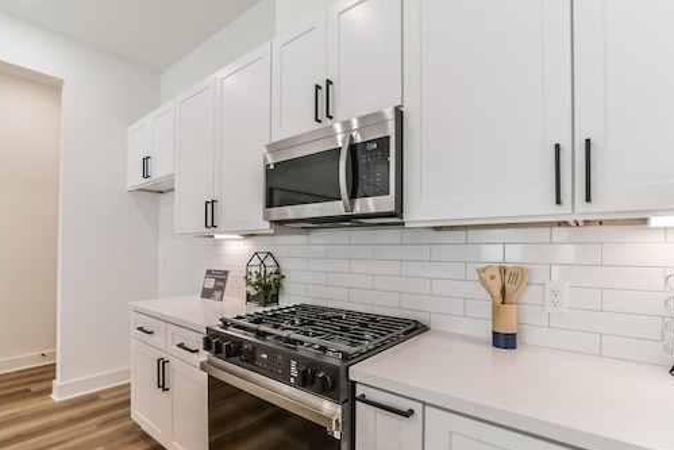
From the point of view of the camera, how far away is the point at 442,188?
1335 mm

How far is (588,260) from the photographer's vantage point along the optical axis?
52.9 inches

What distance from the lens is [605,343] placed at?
4.24 ft

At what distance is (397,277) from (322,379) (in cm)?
77

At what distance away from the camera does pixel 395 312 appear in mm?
1785

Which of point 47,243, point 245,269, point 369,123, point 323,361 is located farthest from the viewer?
point 47,243

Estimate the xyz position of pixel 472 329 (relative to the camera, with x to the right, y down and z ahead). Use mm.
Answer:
(579, 457, 1545)

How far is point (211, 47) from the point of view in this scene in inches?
124

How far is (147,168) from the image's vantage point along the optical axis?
302cm

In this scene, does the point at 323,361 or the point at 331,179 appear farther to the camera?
the point at 331,179

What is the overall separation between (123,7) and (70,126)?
44.4 inches

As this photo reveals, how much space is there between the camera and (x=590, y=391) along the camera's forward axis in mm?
995

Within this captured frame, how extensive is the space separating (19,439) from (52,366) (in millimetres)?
1750

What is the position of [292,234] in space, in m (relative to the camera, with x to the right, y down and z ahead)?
(-0.30, 0.07, 2.23)

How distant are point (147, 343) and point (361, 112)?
193 cm

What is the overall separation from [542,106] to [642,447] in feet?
3.03

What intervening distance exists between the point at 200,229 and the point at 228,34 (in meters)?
1.75

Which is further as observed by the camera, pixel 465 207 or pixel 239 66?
pixel 239 66

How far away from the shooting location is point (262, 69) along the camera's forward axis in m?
1.94

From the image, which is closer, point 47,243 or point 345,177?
point 345,177

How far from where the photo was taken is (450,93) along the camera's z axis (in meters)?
1.33

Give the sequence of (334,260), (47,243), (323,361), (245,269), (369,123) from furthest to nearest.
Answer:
(47,243) > (245,269) > (334,260) > (369,123) > (323,361)

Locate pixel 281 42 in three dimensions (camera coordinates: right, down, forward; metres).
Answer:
(-0.30, -0.94, 1.85)
